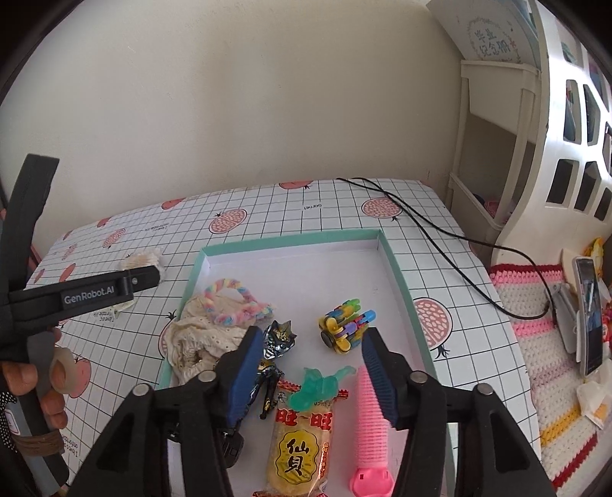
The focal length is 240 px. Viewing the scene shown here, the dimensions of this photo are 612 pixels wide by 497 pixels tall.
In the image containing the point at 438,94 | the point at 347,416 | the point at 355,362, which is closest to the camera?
the point at 347,416

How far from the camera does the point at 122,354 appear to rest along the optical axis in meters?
0.208

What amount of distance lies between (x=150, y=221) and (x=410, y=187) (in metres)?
0.546

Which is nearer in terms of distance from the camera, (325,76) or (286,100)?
(325,76)

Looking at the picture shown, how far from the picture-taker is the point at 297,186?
43.6 cm

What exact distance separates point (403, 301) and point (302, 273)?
0.117 metres

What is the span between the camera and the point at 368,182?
42.4 cm

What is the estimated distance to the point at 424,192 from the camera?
1.288 feet

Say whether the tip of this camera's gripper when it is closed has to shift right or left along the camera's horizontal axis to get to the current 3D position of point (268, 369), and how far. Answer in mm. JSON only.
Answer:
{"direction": "left", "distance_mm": 34}

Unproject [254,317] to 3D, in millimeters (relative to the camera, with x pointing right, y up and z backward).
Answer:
(-47, -41, -192)

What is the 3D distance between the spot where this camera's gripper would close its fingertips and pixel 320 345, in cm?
8.7

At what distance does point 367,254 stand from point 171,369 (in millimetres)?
253

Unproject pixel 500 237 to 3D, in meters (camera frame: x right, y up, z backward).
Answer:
(0.248, 0.042, -0.230)

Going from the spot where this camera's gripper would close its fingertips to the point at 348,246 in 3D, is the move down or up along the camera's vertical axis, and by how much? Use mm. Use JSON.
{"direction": "up", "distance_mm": 66}

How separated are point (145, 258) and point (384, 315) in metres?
0.331

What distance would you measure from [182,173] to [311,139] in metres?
0.322

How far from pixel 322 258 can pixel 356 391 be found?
0.163m

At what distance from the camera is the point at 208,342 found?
0.573ft

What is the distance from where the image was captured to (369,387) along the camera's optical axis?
0.155 metres

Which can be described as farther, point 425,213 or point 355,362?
point 425,213

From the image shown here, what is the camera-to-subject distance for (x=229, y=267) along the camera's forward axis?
290 millimetres

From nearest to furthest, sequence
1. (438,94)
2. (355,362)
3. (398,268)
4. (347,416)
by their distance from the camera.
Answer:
(347,416)
(355,362)
(398,268)
(438,94)

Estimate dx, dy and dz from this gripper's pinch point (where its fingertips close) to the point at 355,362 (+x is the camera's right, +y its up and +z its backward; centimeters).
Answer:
(3.9, -4.5, -6.5)

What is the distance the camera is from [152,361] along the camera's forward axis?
0.670 ft

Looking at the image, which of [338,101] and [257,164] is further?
[257,164]

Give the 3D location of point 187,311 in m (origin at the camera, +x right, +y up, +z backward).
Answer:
(-0.121, -0.041, -0.208)

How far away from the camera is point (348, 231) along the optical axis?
278 millimetres
